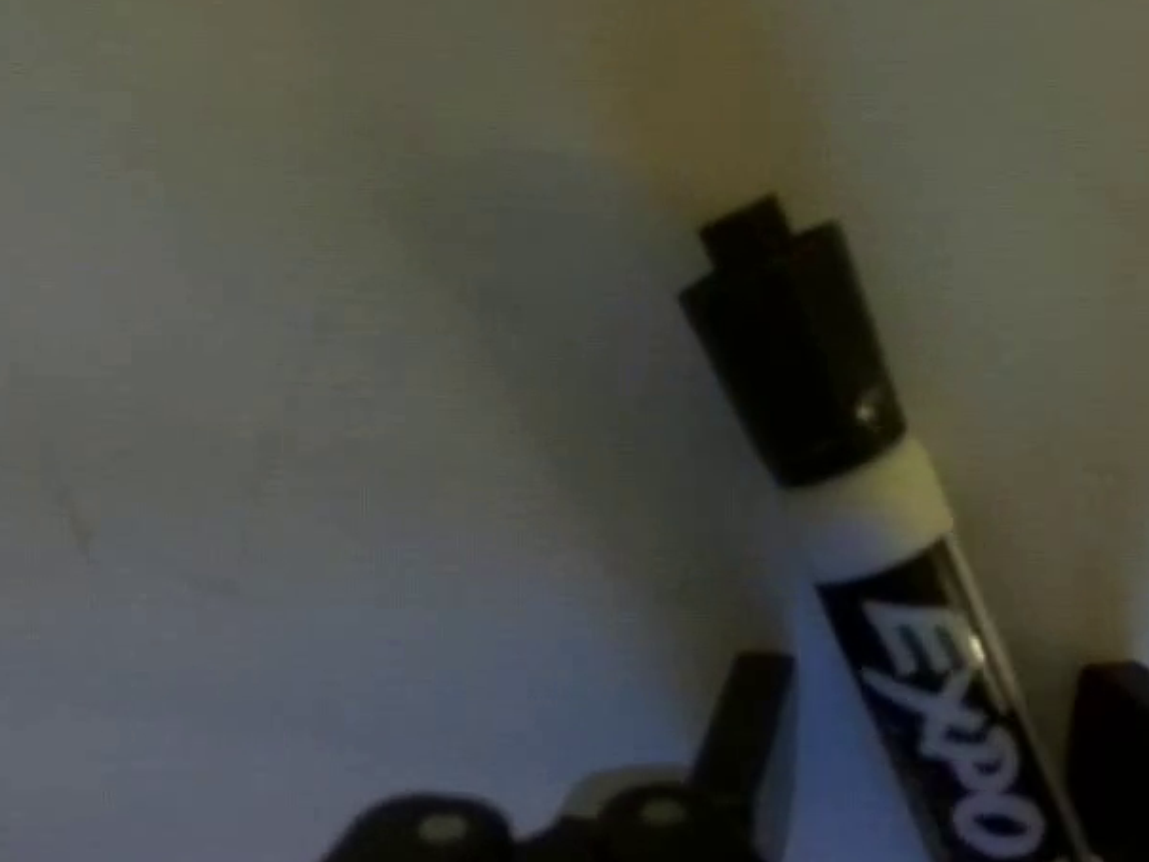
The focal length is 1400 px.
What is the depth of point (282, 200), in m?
0.152
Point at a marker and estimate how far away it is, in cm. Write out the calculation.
Position in the image: (777, 307)
Opposite edges: (847, 657), (981, 603)
Apparent size = √((981 - 847)² + (657 - 603)²) = 144 px
Physical size ≈ 1.6 cm
Depth = focal length · physical size / apparent size = 1400 · 1.6 / 144 = 15.6 cm
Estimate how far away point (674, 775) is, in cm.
16.8
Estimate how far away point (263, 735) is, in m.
0.170
